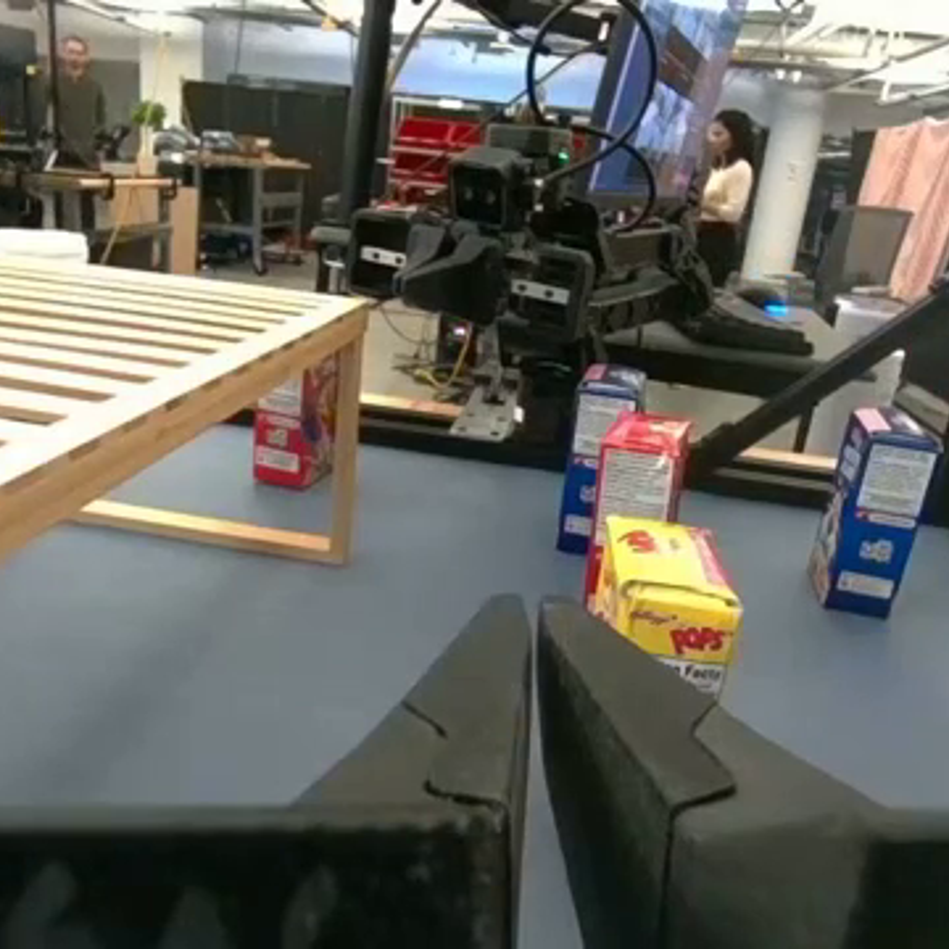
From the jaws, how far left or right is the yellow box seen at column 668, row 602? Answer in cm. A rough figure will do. right 6
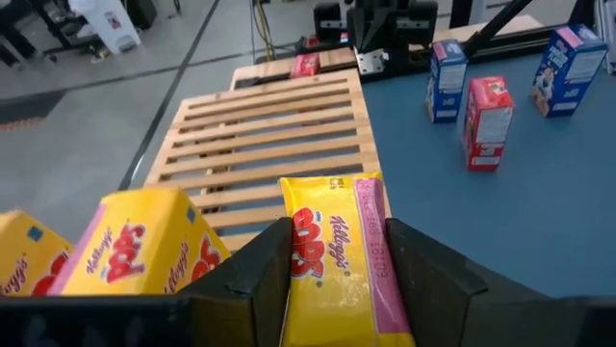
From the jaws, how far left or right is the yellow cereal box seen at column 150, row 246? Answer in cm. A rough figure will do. left 7
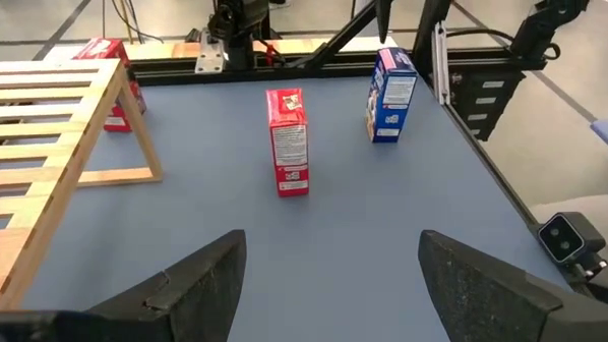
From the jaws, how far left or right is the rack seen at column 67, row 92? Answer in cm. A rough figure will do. left 23
